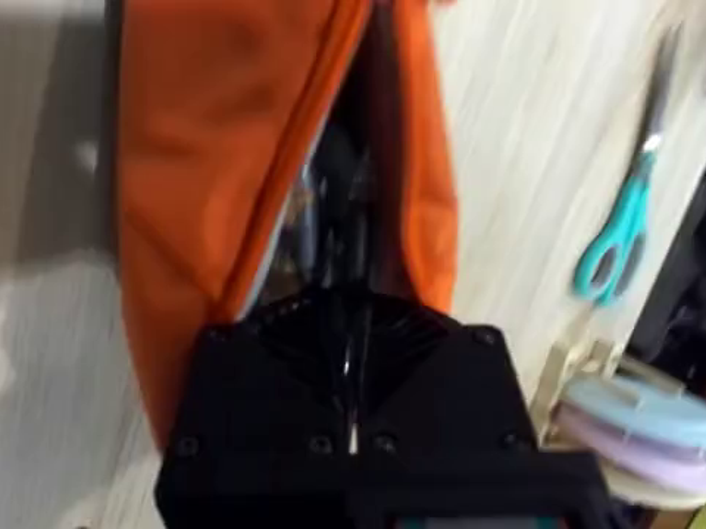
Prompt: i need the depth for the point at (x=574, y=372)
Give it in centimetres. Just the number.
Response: 43.1

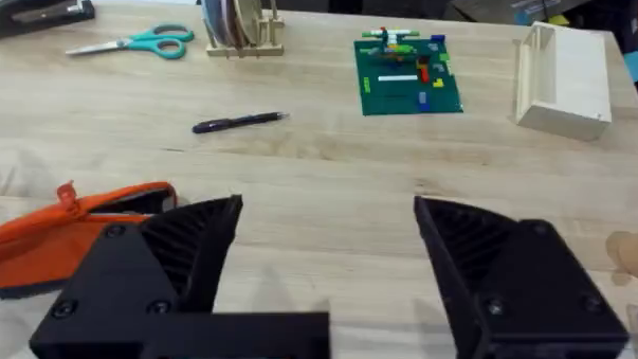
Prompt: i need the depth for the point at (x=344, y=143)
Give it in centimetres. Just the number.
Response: 58.3

